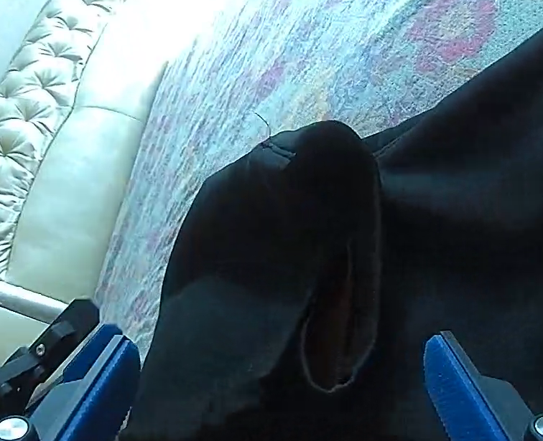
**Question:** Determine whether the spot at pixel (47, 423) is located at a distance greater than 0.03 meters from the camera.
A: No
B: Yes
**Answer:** B

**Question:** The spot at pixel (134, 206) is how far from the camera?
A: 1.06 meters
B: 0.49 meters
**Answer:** A

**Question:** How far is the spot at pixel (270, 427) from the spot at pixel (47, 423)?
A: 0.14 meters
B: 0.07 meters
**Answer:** A

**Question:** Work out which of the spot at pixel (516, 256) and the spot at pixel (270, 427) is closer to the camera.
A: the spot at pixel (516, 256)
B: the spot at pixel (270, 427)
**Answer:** A

